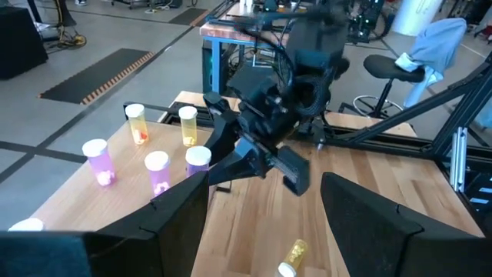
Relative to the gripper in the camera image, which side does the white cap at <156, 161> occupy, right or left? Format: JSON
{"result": "left"}
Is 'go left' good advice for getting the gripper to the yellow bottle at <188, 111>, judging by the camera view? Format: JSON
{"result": "yes"}
